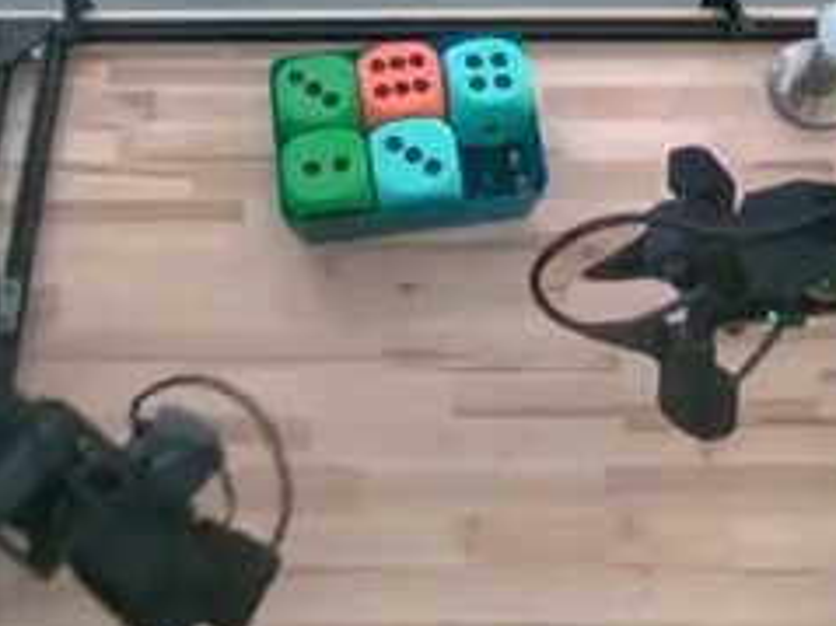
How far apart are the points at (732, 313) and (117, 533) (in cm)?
38.8
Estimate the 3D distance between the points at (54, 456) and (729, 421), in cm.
39.7
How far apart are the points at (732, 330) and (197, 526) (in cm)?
38.3
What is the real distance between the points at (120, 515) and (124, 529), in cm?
1.1
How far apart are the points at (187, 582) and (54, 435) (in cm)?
11.5
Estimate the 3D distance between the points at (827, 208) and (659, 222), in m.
0.111
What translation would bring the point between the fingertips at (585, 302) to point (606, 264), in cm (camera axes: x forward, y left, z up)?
-0.6, -1.4, 2.7
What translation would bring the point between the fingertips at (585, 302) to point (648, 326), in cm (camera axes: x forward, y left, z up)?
-7.0, -3.0, -0.8
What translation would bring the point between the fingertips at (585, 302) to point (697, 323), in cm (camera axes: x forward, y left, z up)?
-6.5, -6.2, -0.6
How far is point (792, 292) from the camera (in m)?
0.666
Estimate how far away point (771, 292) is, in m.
0.665
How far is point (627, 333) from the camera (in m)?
0.725
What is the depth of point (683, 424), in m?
0.684
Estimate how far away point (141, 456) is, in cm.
75.4
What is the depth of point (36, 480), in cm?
60.9
